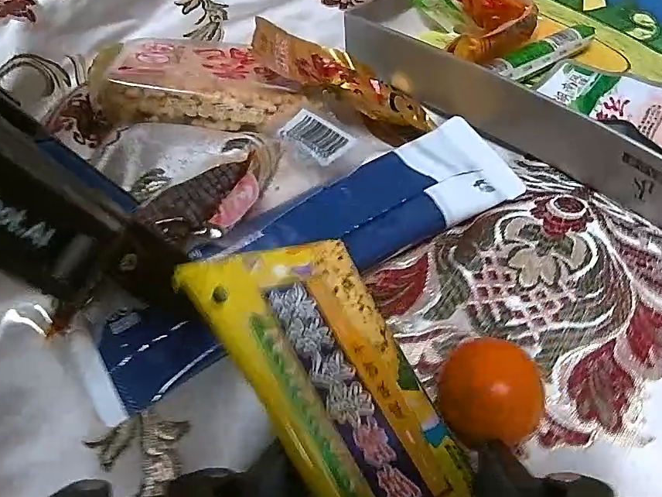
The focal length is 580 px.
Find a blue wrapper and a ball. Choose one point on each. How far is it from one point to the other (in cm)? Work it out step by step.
Blue wrapper: at (370, 214), depth ≈ 20.4 cm
Ball: at (491, 392), depth ≈ 15.4 cm
Offset across the image ≈ 6.6 cm
Depth offset = 20.4 - 15.4 = 5.0 cm
Total distance = √(offset across the image² + depth offset²) = √(6.6² + 5.0²) = 8.3 cm
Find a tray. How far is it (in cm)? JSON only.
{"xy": [632, 167], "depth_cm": 22.6}
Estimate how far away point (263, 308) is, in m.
0.149
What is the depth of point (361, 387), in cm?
15.2
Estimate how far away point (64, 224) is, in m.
0.094
